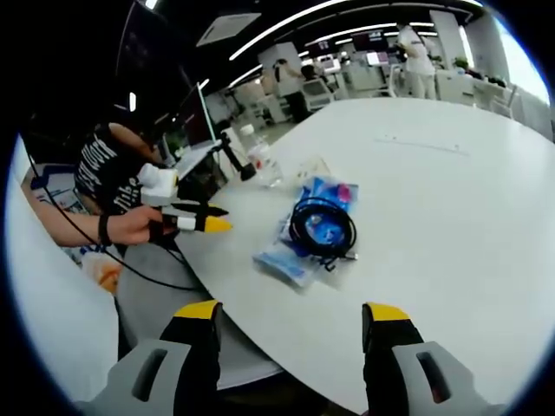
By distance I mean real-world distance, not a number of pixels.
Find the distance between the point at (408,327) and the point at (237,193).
about 56.3cm
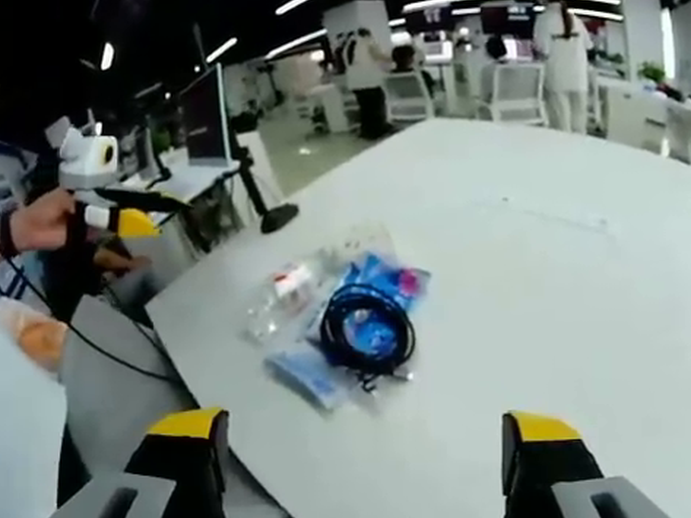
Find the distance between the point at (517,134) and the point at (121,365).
about 116.1cm
